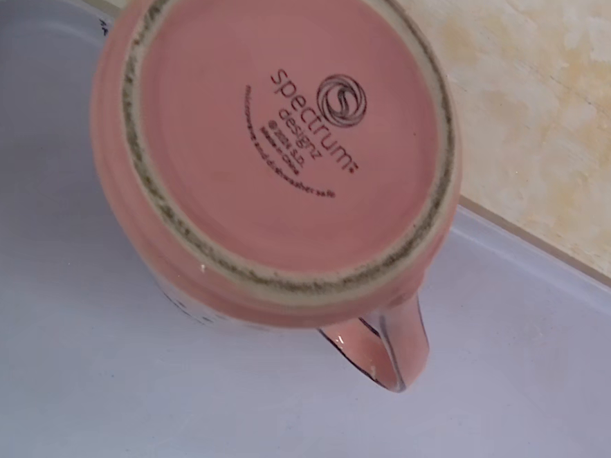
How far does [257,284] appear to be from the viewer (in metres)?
0.092

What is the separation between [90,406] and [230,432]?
0.053 m

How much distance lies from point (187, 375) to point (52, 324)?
53 millimetres

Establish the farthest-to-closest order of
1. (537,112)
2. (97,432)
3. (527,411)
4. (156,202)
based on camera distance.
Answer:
(537,112)
(527,411)
(97,432)
(156,202)

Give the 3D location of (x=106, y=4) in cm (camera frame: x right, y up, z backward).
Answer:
(-8.3, 8.9, -21.4)

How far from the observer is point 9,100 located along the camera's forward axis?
19.8 centimetres

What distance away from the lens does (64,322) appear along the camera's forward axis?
0.612 feet

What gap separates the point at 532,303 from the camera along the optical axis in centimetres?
23.6

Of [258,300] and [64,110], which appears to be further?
[64,110]

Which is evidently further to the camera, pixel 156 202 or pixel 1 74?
pixel 1 74

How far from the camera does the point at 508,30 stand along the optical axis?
0.270 metres

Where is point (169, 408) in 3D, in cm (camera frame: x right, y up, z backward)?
(-5.3, -6.8, -18.8)

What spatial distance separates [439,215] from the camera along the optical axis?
10.3 centimetres

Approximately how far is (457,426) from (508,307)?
0.064 metres

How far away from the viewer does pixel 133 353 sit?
18.9 cm

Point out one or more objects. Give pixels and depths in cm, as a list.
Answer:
- pink mug (279, 128): 9.9 cm

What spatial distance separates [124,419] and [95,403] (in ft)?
0.040

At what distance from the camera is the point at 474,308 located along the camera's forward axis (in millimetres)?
227
